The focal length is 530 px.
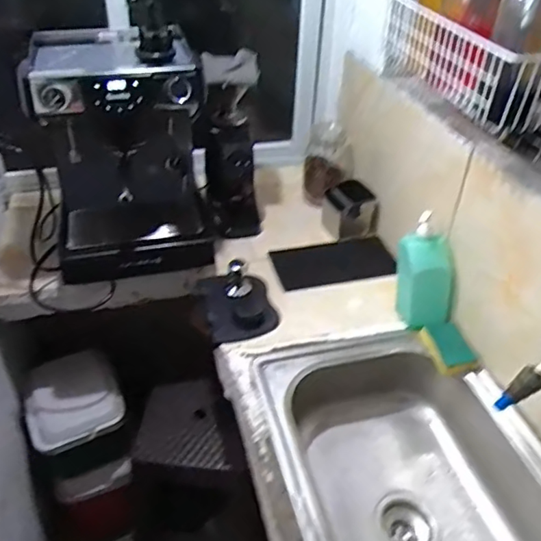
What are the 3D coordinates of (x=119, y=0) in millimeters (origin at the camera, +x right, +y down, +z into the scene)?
(-365, -653, 1237)

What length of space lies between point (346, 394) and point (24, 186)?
3.666 feet

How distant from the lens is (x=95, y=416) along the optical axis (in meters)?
1.28

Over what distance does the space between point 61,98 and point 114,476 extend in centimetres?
95.3

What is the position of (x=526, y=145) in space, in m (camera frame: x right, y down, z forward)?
(0.447, -0.219, 0.925)

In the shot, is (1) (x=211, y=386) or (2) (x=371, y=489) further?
(1) (x=211, y=386)

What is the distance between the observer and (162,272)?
1.19 meters

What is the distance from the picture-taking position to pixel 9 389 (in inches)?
49.31

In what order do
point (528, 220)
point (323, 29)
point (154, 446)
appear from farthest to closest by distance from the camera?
point (323, 29)
point (154, 446)
point (528, 220)

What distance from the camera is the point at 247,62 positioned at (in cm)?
120.7

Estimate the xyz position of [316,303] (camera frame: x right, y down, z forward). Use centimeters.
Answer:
(10.2, 7.2, 118.4)

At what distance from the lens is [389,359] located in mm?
1049

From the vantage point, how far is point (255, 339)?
107.1 cm

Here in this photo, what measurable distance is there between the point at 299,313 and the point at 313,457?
0.958 feet

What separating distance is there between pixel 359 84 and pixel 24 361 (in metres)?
1.07

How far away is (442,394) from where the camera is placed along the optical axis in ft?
3.50

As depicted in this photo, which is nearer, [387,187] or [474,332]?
[474,332]

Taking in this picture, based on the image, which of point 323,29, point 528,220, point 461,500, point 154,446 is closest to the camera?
point 528,220

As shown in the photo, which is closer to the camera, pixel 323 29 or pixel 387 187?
pixel 387 187

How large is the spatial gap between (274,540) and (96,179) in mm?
783

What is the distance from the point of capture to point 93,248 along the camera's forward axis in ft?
3.76

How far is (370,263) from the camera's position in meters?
1.52

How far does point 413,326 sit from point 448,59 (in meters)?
0.50
